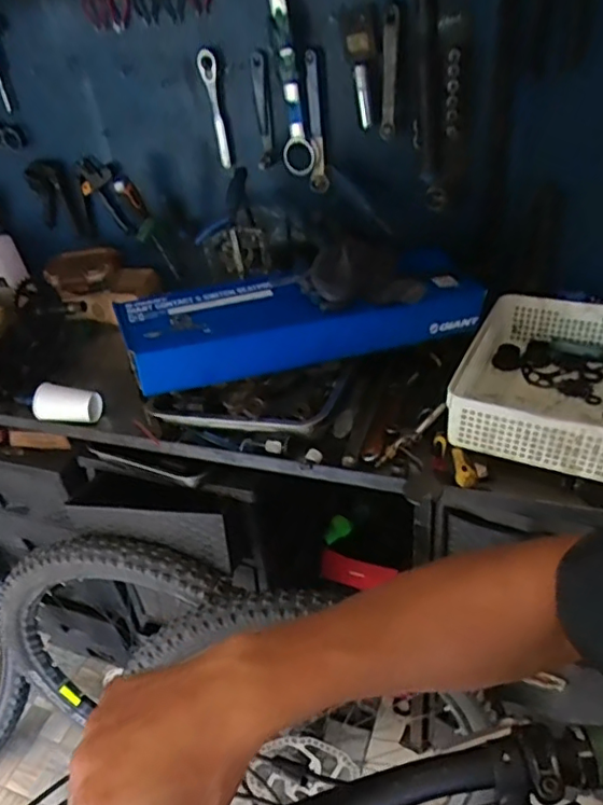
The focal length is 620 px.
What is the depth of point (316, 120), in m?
0.976
